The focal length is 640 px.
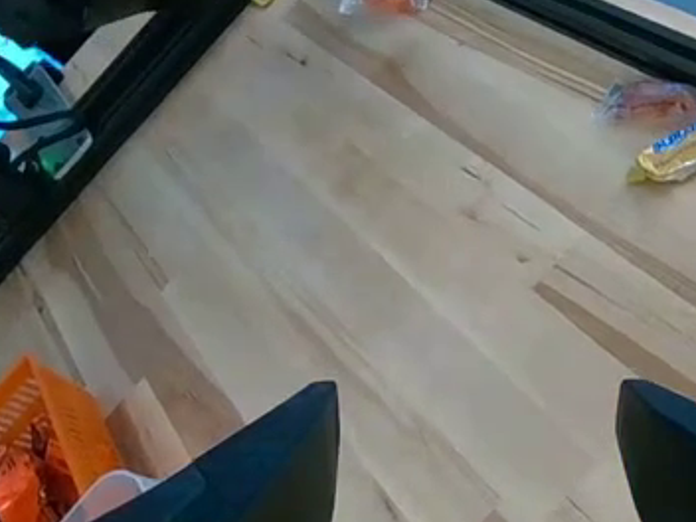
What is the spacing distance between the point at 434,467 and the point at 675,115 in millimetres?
231

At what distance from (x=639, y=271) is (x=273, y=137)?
30.1 centimetres

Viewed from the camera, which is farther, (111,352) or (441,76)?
(111,352)

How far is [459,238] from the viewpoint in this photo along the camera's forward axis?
383mm

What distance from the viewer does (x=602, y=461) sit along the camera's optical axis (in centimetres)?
28.8

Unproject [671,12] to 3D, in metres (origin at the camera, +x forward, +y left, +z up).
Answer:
(0.366, -0.191, 0.147)

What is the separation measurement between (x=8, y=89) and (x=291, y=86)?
0.346 m

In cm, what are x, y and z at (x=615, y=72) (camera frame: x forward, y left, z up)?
(37.2, -16.0, 11.3)

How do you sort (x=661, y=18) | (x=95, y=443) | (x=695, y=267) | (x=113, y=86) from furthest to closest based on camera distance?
(x=113, y=86) > (x=95, y=443) > (x=661, y=18) > (x=695, y=267)

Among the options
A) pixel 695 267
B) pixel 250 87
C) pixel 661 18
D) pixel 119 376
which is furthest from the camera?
pixel 250 87

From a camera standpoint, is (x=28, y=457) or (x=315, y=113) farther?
(x=315, y=113)

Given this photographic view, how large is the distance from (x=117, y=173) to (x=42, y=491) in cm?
28.3

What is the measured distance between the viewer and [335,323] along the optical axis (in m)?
0.406

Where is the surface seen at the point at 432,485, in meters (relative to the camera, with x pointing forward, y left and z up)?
(0.328, -0.044, -0.118)

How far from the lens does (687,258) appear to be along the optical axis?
1.001 feet

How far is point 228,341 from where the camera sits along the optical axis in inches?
17.64

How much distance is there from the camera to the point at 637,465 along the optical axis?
91 millimetres

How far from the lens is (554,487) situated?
0.294 meters

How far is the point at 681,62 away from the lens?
0.335 metres

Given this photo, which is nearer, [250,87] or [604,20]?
[604,20]

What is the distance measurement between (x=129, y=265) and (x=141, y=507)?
0.497 m

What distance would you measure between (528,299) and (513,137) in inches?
4.30

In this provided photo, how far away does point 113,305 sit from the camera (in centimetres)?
52.8
